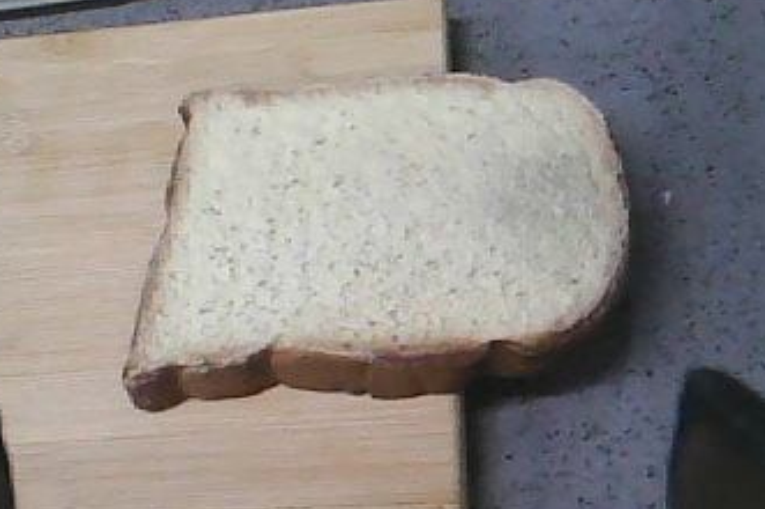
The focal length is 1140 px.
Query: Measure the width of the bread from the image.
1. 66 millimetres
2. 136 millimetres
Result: 2. 136 millimetres
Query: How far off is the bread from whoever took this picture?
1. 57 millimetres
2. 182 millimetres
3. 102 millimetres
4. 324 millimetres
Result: 4. 324 millimetres
